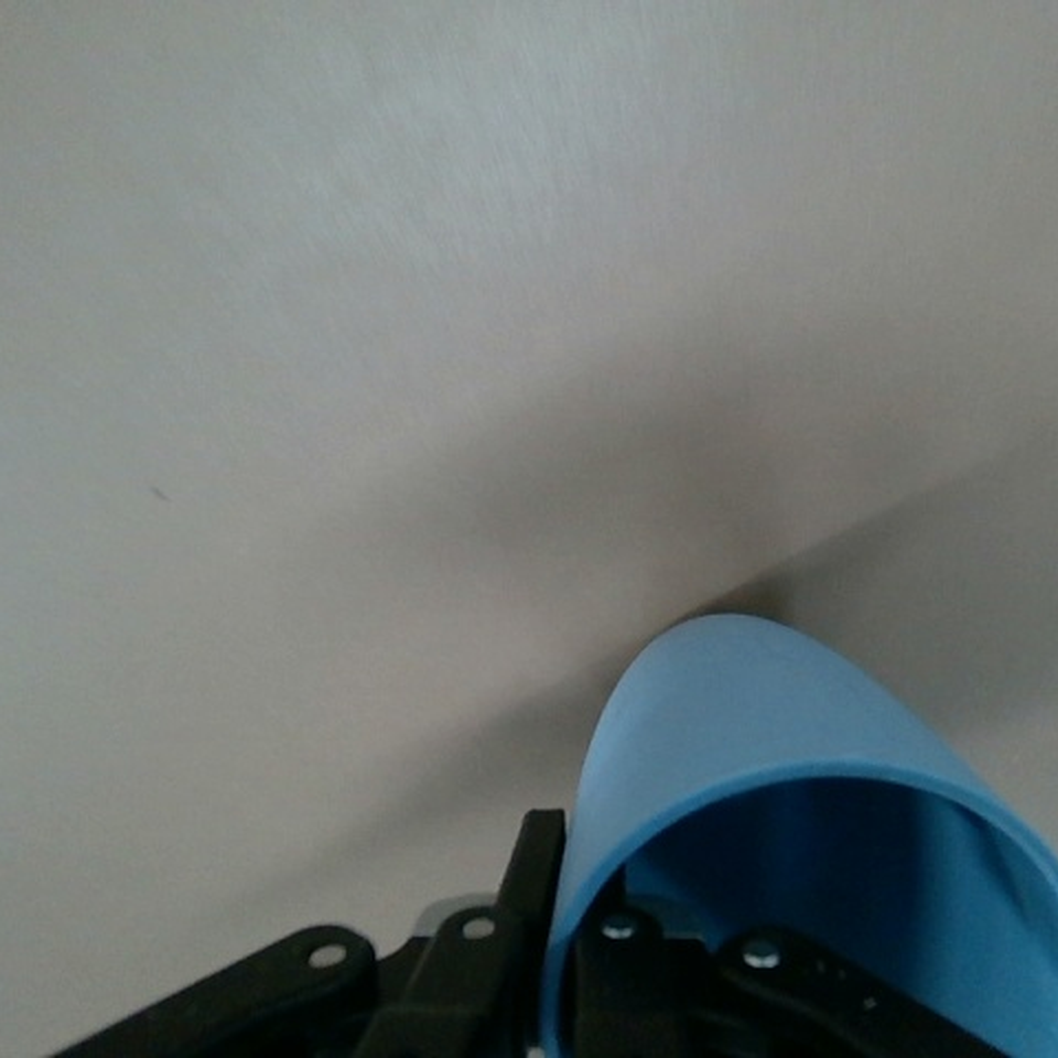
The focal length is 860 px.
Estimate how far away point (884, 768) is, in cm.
11.2
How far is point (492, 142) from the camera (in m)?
0.18
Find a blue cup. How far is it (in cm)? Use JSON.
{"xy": [869, 858], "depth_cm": 18.8}
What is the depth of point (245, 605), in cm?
20.9
